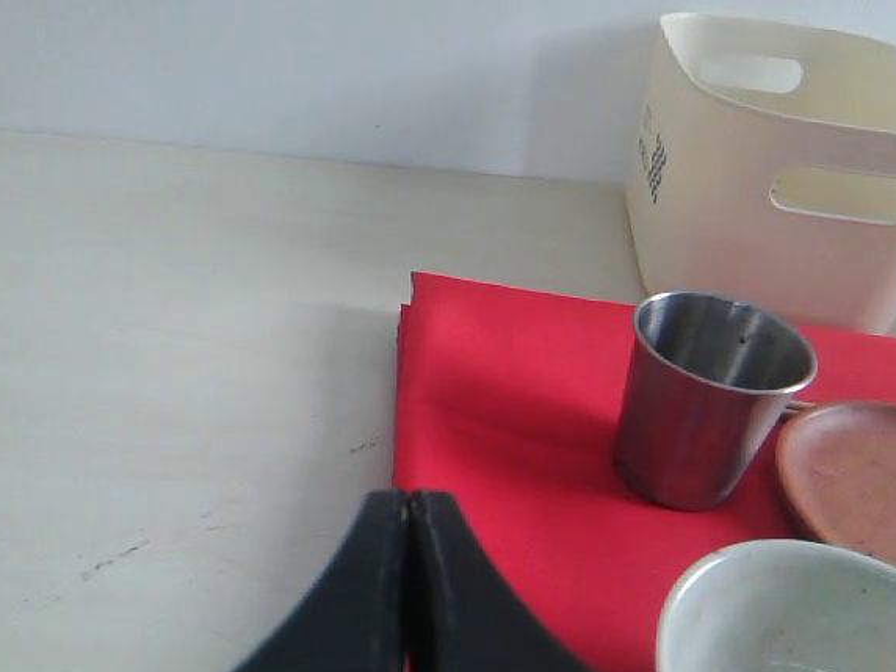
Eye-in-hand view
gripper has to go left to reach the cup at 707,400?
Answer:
No
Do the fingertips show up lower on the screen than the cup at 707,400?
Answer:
Yes
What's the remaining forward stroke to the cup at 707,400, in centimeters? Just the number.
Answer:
18.7
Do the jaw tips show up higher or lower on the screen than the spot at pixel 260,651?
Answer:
Higher
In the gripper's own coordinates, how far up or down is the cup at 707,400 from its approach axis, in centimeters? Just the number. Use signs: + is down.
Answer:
6.2
